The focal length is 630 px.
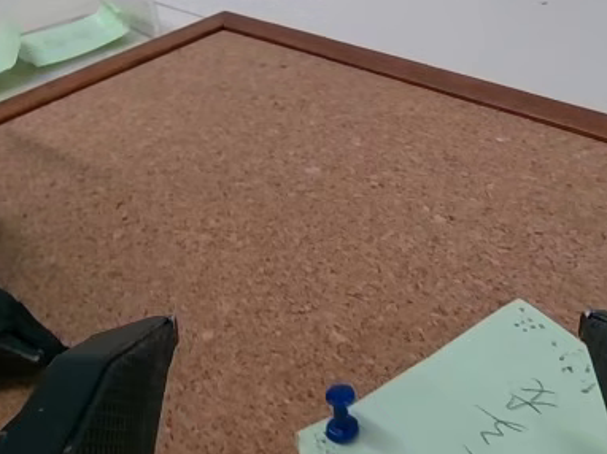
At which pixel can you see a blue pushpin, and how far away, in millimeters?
(340, 413), 135 millimeters

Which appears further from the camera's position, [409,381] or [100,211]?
[100,211]

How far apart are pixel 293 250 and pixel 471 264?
0.178ft

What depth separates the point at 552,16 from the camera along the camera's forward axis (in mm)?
364

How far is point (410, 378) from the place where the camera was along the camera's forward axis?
6.00 inches

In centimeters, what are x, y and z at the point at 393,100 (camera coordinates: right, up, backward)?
(3.9, 5.4, -27.6)

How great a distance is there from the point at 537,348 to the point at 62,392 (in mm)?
124

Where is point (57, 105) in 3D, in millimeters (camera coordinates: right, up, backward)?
(-114, 56, -299)

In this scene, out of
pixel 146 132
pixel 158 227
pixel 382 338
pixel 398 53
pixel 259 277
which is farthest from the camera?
pixel 398 53

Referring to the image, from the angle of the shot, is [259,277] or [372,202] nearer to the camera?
[259,277]

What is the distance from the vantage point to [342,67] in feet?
1.013

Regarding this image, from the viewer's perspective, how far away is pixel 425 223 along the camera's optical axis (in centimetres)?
20.4

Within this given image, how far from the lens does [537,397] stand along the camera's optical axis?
0.145 m

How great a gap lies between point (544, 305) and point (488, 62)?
0.607ft

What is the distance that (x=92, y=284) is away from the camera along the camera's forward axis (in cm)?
19.1

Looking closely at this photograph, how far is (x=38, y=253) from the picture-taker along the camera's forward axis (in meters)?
0.206

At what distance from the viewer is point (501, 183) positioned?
219 millimetres

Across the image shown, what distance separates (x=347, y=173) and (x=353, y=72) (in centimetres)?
9.1
